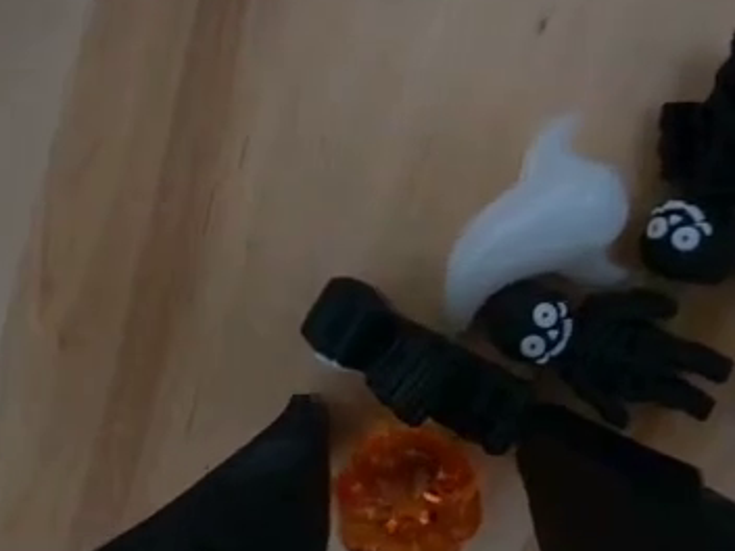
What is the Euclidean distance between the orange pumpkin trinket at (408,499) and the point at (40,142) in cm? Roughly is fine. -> Approximately 7 cm.
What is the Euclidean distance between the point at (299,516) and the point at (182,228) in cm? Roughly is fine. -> Approximately 5 cm.
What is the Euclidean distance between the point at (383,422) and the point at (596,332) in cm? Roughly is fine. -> Approximately 3 cm.
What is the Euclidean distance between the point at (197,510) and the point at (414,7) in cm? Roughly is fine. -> Approximately 7 cm.
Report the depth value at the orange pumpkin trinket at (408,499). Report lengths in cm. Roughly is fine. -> Approximately 10 cm.
